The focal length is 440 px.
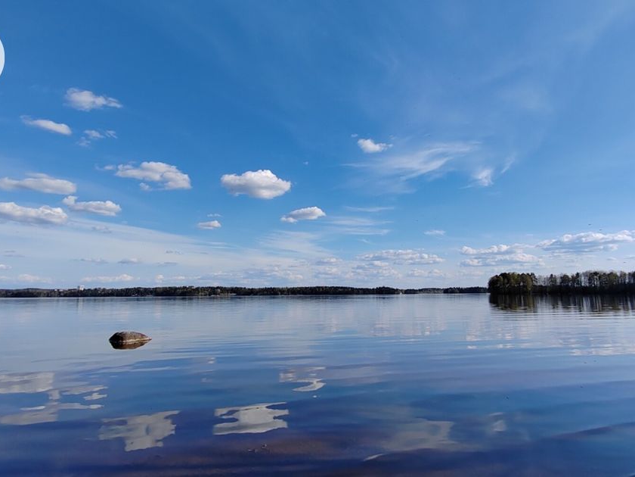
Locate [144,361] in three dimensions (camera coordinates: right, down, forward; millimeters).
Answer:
(-8772, 6371, 23868)

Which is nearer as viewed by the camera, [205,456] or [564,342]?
[205,456]

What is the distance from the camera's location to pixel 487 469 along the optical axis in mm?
8422

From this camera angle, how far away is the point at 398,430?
36.0 feet

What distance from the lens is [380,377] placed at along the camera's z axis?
17689 mm

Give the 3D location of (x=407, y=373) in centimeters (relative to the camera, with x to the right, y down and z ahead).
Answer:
(380, 572, 1834)

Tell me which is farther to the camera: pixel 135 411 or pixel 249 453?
pixel 135 411

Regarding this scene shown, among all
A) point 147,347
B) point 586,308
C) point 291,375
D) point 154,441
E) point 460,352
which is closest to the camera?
point 154,441

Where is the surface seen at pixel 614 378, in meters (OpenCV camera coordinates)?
(11.38, 5.41, 15.85)

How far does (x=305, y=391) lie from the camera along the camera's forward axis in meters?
15.5

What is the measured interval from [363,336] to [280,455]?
24.7 metres

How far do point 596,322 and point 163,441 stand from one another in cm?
4402

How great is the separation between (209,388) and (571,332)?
28.2m

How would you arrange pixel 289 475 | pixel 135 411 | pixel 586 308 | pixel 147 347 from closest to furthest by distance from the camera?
pixel 289 475, pixel 135 411, pixel 147 347, pixel 586 308

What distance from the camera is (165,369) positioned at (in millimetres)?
21038

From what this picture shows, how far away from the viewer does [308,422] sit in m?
11.8

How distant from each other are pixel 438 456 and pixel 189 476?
16.3 feet

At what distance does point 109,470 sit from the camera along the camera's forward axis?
928 centimetres

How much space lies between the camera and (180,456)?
9.77 metres

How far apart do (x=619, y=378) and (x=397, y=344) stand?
14263 millimetres

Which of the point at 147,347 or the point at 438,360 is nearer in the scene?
the point at 438,360

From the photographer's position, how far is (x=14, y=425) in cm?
1291

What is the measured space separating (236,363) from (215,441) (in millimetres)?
11459
